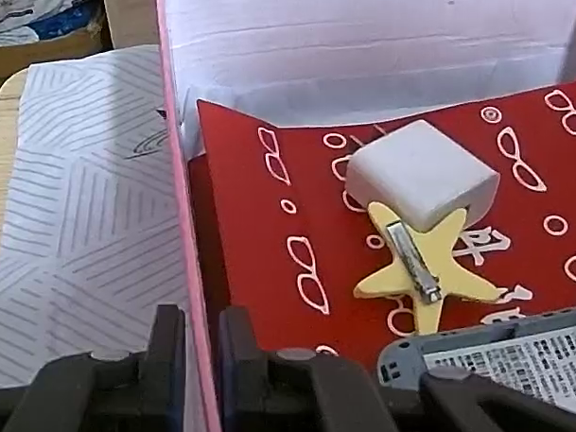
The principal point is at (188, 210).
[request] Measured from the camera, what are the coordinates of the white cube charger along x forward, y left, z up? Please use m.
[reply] [0.246, -0.079, -0.003]
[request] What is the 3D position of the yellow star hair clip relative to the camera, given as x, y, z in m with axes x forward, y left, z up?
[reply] [0.215, -0.073, -0.036]
